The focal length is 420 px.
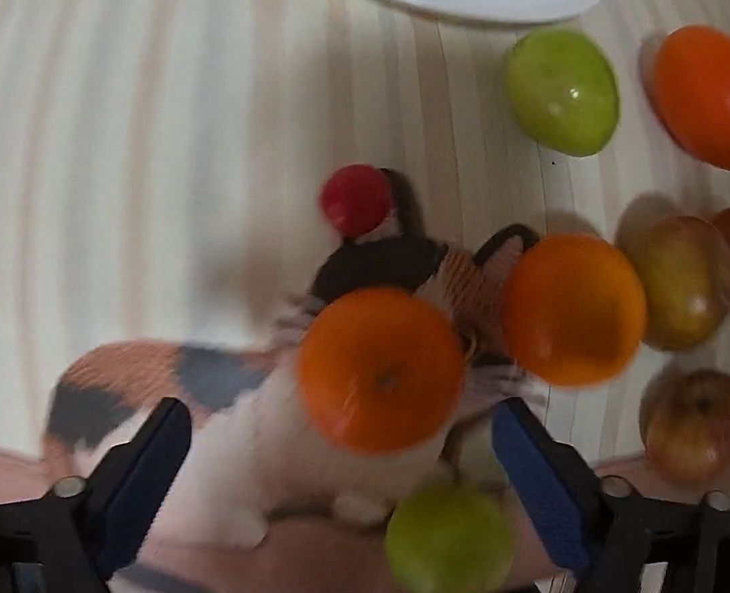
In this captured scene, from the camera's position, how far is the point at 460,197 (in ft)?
0.456

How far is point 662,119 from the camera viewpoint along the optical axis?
5.66 inches

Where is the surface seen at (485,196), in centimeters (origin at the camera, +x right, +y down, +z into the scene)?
(4.3, -3.5, 13.9)

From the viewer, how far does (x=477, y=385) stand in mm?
140

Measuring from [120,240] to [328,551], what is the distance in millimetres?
142

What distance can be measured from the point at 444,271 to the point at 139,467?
10.9 cm

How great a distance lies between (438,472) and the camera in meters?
0.140

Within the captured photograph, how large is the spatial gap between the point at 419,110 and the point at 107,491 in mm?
147

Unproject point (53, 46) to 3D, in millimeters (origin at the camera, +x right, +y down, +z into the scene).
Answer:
(-148, -121, 128)

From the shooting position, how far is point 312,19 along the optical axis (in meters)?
0.135

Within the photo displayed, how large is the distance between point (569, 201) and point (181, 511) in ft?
0.630

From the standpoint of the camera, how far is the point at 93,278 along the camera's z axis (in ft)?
0.434

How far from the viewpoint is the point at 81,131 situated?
5.14 inches

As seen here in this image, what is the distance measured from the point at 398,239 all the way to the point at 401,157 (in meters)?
0.029

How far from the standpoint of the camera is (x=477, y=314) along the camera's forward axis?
0.458 feet

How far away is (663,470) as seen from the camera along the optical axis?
5.57 inches

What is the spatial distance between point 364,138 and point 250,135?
0.041 m

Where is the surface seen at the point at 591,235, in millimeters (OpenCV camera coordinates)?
(88, -23, 142)
